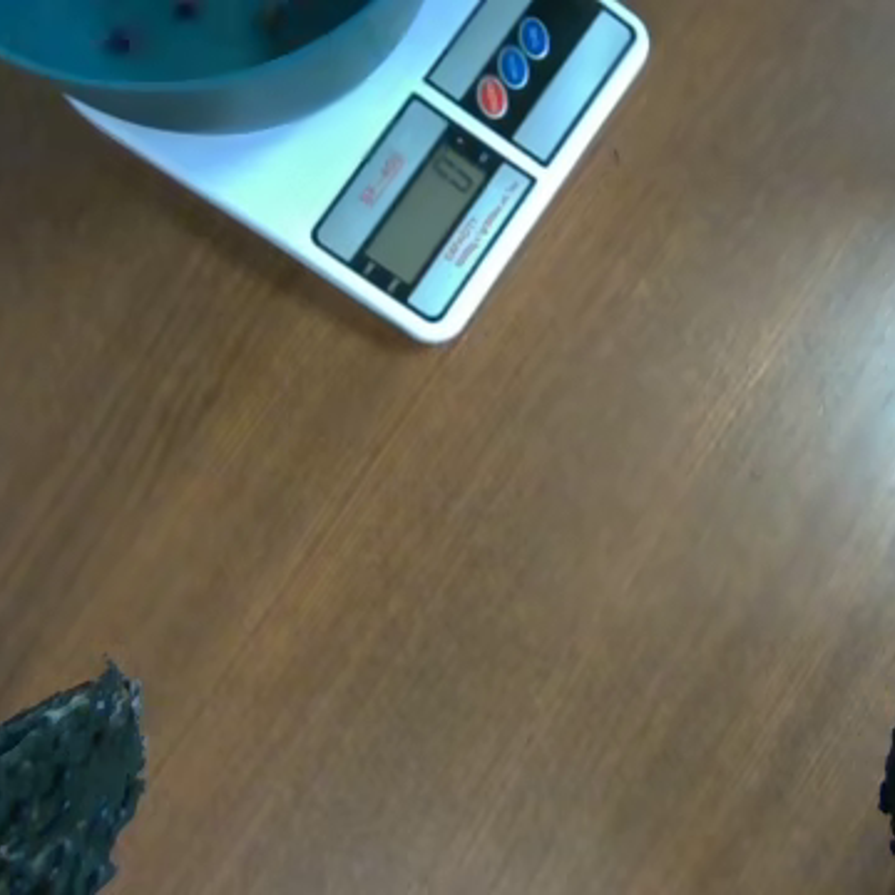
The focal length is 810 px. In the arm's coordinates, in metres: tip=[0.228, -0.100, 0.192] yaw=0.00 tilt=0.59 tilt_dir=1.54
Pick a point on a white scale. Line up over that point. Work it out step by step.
White scale: pixel (396, 187)
Where the gripper would land: (509, 616)
Gap right in the image ~ -0.044 m
Gap up in the image ~ 0.155 m
Image right, in the arm's axes = (cos(yaw), sin(yaw)) = (cos(0.00), sin(0.00)) = (1.000, 0.000)
Image up, in the arm's axes = (-sin(yaw), cos(yaw)) = (0.000, 1.000)
Move = gap right * image right + gap up * image up = -0.044 * (1.000, 0.000) + 0.155 * (0.000, 1.000) = (-0.044, 0.155) m
Target = tip + move = (0.228, -0.100) + (-0.044, 0.155) = (0.184, 0.055) m
Length of the move = sqrt((-0.044)**2 + 0.155**2) = 0.161 m
Already lined up (within 0.02 m)? 0.161 >= 0.02, so no
